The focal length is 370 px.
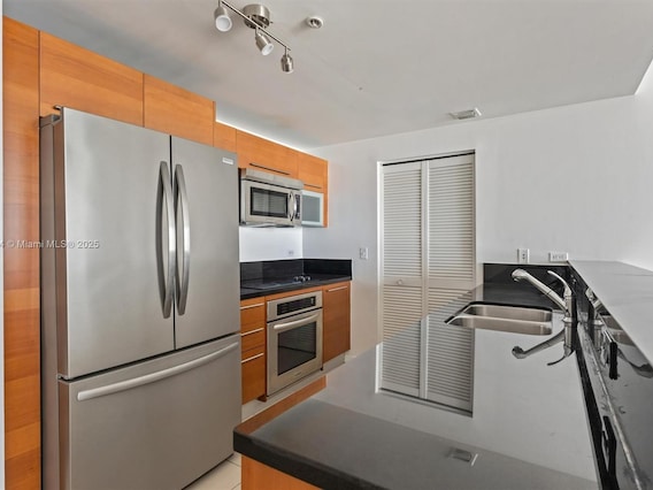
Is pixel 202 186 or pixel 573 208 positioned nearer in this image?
pixel 202 186

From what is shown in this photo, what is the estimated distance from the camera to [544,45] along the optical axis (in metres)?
1.97

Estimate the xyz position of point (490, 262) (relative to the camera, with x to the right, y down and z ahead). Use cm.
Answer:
(137, 15, 313)

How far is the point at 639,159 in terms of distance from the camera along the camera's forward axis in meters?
2.62

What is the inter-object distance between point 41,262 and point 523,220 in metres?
3.15

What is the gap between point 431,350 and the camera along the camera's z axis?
121 cm

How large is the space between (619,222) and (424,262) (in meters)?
1.47

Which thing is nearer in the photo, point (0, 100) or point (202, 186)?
point (0, 100)

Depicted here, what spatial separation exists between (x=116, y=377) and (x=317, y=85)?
2.02 meters

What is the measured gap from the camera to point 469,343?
129cm

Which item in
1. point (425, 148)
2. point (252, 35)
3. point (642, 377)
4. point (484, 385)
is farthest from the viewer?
point (425, 148)

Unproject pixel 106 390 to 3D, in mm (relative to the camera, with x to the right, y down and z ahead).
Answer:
(-902, 596, 1498)

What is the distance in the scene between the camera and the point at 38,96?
4.93 ft

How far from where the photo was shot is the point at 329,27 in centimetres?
176

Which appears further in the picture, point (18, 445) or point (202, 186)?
point (202, 186)

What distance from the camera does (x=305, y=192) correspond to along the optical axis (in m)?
3.61

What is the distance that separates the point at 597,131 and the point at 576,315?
1.90m

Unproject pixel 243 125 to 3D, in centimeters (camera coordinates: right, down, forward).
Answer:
(-74, -106, 328)

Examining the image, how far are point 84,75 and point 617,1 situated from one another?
2.36 metres

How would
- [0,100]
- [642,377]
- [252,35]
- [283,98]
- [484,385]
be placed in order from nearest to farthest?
[642,377] → [484,385] → [0,100] → [252,35] → [283,98]

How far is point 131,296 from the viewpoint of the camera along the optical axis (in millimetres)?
1594

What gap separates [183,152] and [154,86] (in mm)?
427

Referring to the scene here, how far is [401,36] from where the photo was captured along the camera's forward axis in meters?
1.86
